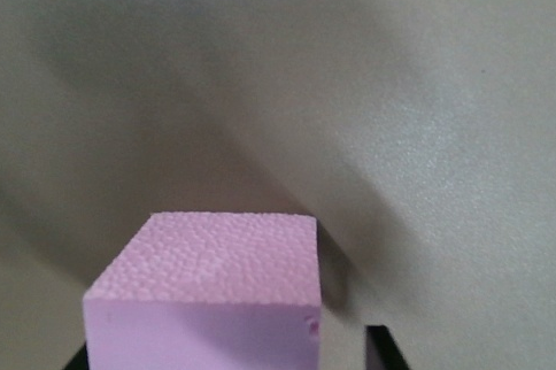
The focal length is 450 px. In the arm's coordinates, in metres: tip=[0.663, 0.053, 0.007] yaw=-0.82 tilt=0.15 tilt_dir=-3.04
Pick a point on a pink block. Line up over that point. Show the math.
Pink block: pixel (203, 345)
Spot straight below the gripper: (243, 334)
Gap right in the image ≈ -0.002 m
Gap up in the image ≈ 0.030 m, after correcting for the viewing angle (in raw pixels, the point is below the landing spot)
Image right, in the arm's axes = (cos(yaw), sin(yaw)) = (cos(-0.82), sin(-0.82)) = (0.682, -0.731)
Image up, in the arm's axes = (-sin(yaw), cos(yaw)) = (0.731, 0.682)
Move = gap right × image right + gap up × image up = -0.002 × (0.682, -0.731) + 0.030 × (0.731, 0.682) = (0.021, 0.022) m
New position = tip + move = (0.663, 0.053) + (0.021, 0.022) = (0.684, 0.075) m
Length of the move = √(0.021² + 0.022²) = 0.030 m
Lined up before the move (within 0.02 m)? 0.030 ≥ 0.02, so no
